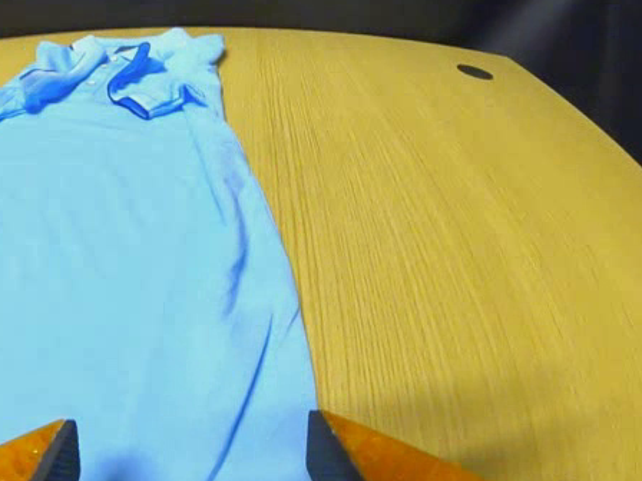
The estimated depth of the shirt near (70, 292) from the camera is 21.6 cm.
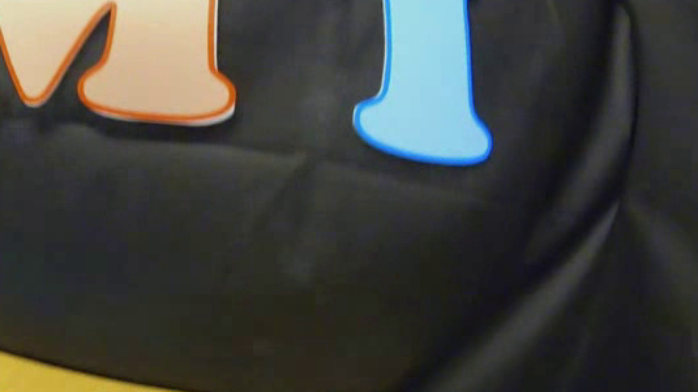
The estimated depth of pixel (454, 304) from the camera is 49.0 cm.
